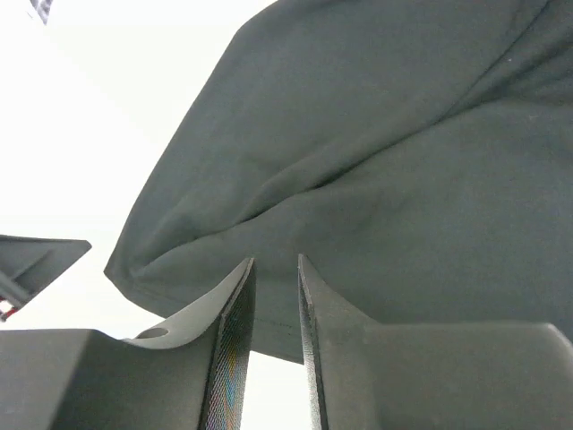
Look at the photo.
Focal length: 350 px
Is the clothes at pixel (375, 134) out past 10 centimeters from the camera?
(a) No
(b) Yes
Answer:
(b)
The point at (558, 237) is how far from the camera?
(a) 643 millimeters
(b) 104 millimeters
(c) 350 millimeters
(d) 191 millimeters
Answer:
(d)
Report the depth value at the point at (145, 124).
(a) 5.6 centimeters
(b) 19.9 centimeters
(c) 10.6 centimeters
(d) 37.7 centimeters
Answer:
(d)
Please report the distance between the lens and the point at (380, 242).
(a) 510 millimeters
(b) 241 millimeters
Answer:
(b)
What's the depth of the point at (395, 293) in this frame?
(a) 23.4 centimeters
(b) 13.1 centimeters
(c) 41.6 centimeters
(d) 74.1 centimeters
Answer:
(a)
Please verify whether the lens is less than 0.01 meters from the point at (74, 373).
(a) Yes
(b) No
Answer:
(b)
